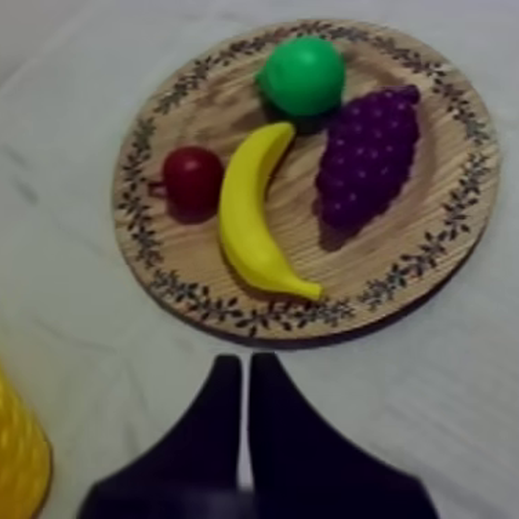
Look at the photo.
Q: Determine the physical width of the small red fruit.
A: roughly 4.5 cm
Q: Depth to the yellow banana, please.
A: roughly 36.1 cm
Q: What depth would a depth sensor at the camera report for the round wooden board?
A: roughly 36.2 cm
